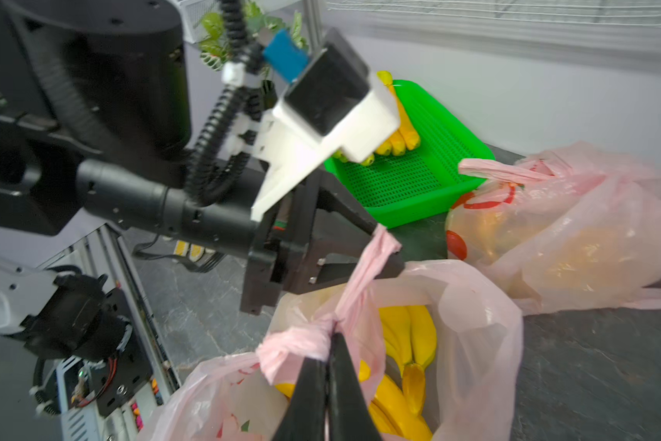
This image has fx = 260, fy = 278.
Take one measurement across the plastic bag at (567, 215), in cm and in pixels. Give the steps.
Actual span ~ 18.6 cm
Edges: (565, 147), (572, 309)
Apparent span = sqrt((572 - 565)**2 + (309 - 147)**2) = 162 px
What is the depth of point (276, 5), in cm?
52.5
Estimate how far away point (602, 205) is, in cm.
27.4
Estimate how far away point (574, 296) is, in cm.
28.7
